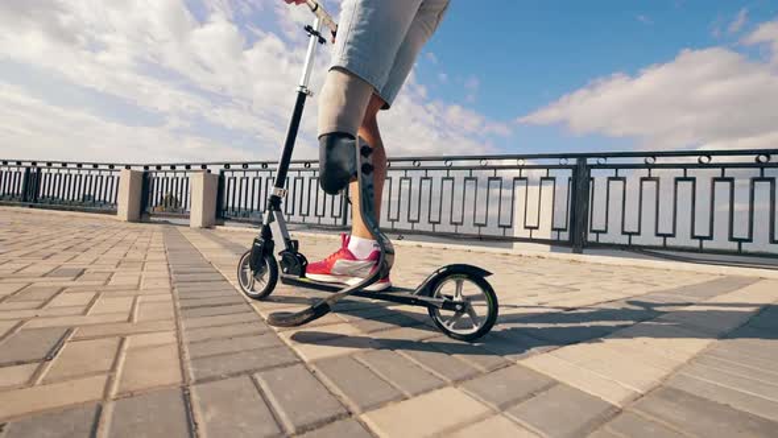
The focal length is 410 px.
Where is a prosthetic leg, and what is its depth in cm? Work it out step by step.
Pixel: (375, 231)
Edge pixels: (303, 323), (372, 149)
Apparent size = √((372 - 303)² + (323 - 149)²) = 187 px
Real size ≈ 56.5 cm
Depth = focal length · real size / apparent size = 410 · 56.5 / 187 = 123.9 cm
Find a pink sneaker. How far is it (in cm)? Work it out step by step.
Pixel: (347, 268)
Edge pixels: (309, 264), (388, 276)
Apparent size = √((388 - 309)² + (276 - 264)²) = 80 px
Real size ≈ 26.0 cm
Depth = focal length · real size / apparent size = 410 · 26.0 / 80 = 133.2 cm
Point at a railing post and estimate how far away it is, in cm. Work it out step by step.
Pixel: (579, 205)
Edge pixels: (578, 252), (582, 157)
Apparent size = √((582 - 578)² + (252 - 157)²) = 95 px
Real size ≈ 91.3 cm
Depth = focal length · real size / apparent size = 410 · 91.3 / 95 = 394.0 cm
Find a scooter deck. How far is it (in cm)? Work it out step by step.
Pixel: (383, 294)
Edge pixels: (281, 279), (463, 305)
Apparent size = √((463 - 281)² + (305 - 279)²) = 184 px
Real size ≈ 55.6 cm
Depth = focal length · real size / apparent size = 410 · 55.6 / 184 = 123.9 cm
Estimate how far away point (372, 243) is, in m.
1.299
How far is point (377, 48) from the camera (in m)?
1.202
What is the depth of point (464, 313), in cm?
119.0
